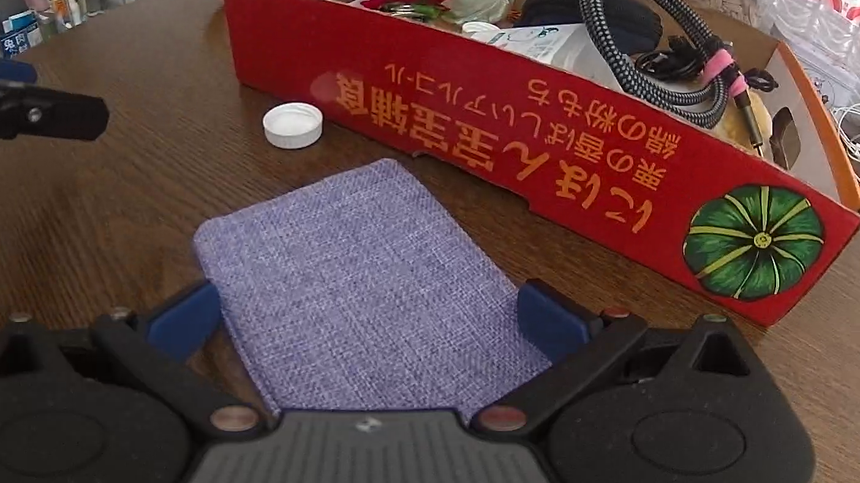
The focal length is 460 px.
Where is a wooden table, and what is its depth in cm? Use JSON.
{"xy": [95, 237], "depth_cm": 17.6}
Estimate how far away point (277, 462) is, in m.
0.046
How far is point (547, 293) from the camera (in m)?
0.114
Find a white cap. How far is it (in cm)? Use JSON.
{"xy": [292, 124], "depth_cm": 22.4}
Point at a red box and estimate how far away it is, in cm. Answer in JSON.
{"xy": [524, 127], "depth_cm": 16.7}
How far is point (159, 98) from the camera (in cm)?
26.5
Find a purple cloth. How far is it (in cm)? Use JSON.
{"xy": [364, 274], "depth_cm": 16.2}
